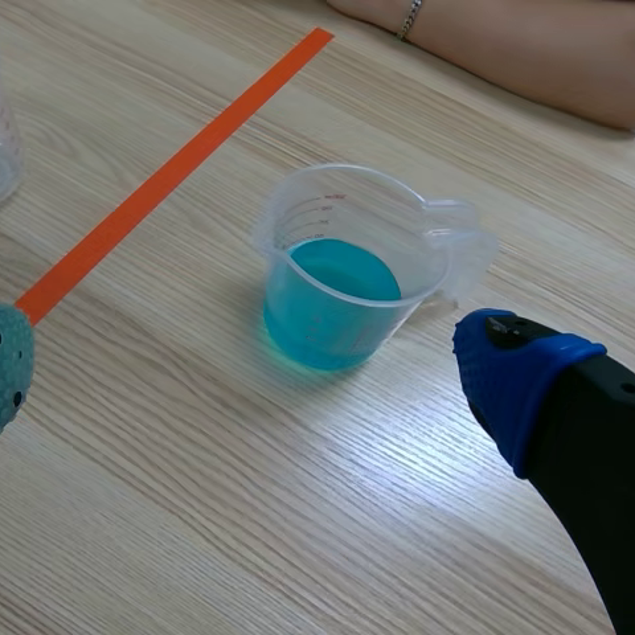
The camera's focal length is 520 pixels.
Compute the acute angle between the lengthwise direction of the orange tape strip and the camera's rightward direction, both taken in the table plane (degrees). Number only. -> 60
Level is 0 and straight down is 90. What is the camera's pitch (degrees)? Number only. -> 60
